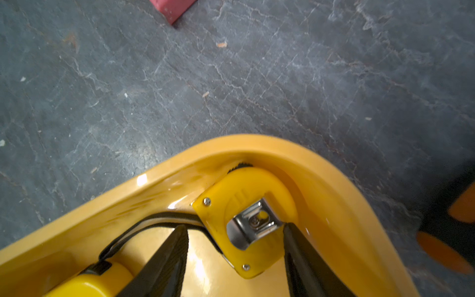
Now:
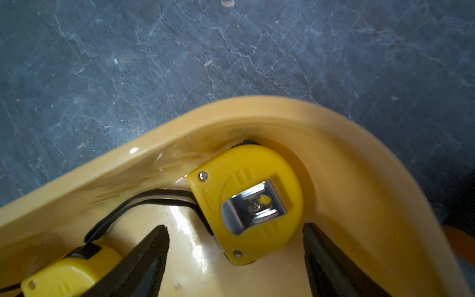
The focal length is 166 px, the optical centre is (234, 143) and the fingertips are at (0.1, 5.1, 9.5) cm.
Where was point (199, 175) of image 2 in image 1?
[203, 201]
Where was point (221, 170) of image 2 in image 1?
[222, 194]
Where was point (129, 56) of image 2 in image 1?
[138, 90]
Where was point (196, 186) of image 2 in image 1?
[201, 211]
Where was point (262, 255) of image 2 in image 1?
[268, 265]
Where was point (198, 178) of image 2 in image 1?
[203, 203]
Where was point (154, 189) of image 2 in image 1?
[162, 211]
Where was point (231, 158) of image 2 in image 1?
[229, 182]
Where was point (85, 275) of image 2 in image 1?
[98, 290]
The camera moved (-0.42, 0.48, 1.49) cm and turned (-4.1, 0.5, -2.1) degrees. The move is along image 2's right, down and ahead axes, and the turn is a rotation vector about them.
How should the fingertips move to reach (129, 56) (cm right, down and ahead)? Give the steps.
Match in image 1: (138, 90)
Lens distortion: small, but non-square pixels can throw off triangulation
Depth by eye ≈ 12.0 cm
Right of the camera ≈ -7.5 cm
Down from the camera ≈ -5.9 cm
From the fingertips = (right, down, depth) - fingertips = (-7.5, -5.9, 12.0) - (0.1, 5.1, 9.5) = (-7.6, -11.0, 2.5) cm
Between the fingers? no
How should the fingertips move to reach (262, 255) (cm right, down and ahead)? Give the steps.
Match in image 1: (268, 265)
Lens distortion: small, but non-square pixels can throw off triangulation
Depth by eye ≈ 8.9 cm
Right of the camera ≈ 1.5 cm
Down from the camera ≈ 5.6 cm
From the fingertips = (right, down, depth) - fingertips = (1.5, 5.6, 8.9) - (0.1, 5.1, 9.5) = (1.4, 0.5, -0.6) cm
Between the fingers? yes
